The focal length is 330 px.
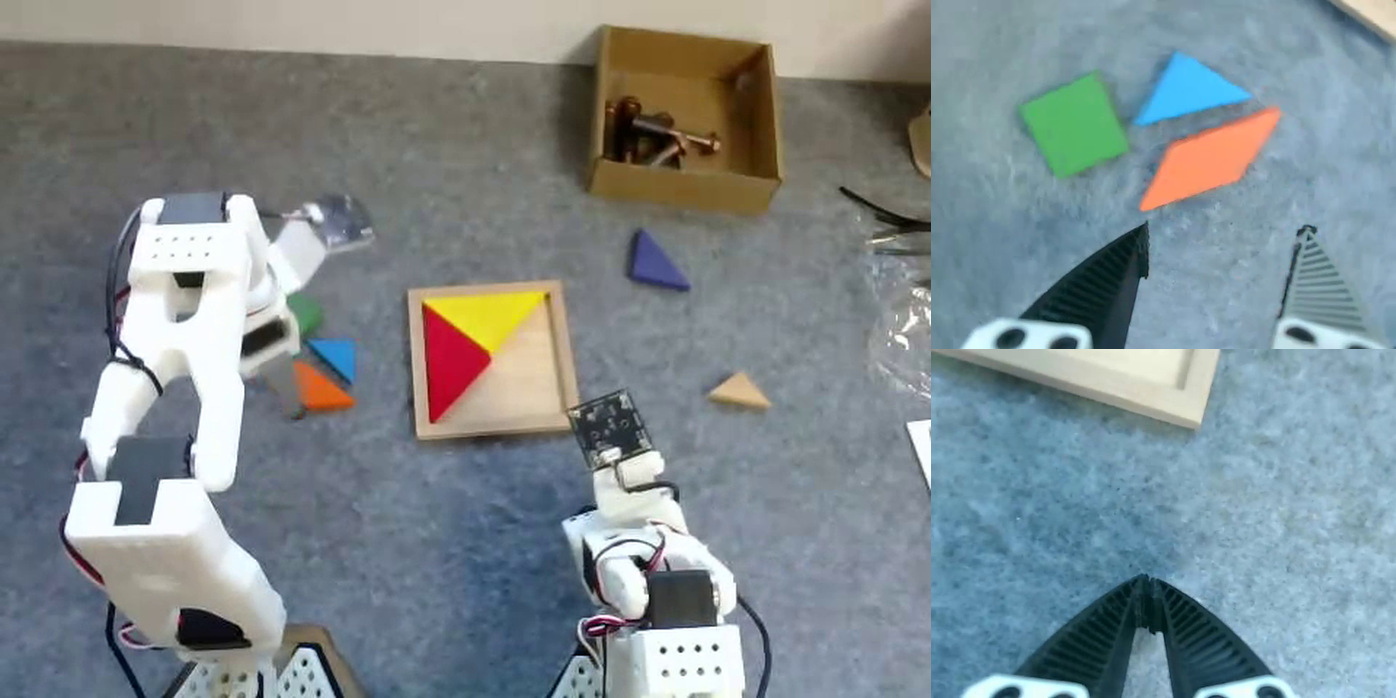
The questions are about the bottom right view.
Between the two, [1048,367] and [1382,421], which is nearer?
[1048,367]

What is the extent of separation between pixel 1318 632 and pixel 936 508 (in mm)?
153

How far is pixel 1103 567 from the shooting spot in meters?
0.124

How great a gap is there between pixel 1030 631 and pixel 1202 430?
0.100 meters

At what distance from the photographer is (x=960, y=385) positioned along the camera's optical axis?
0.393 feet

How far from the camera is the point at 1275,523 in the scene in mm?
132

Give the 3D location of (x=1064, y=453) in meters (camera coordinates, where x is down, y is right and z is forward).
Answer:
(-0.026, -0.040, 0.123)

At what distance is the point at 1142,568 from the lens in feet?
0.413

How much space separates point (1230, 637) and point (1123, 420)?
8.7cm

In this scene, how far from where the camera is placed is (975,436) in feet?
0.392

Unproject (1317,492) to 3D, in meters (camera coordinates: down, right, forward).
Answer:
(-0.013, 0.059, 0.134)

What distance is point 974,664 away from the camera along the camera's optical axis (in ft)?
0.390

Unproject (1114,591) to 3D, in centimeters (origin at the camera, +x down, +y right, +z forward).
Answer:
(2.2, -1.9, 10.8)

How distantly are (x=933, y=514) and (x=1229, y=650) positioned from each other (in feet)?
0.365

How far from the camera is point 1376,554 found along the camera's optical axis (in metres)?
0.138

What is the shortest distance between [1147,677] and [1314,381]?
0.444 ft

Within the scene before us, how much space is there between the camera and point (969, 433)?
0.392 feet

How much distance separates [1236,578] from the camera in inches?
5.14

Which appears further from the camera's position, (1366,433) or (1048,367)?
(1366,433)

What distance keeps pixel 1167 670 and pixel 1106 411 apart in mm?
101
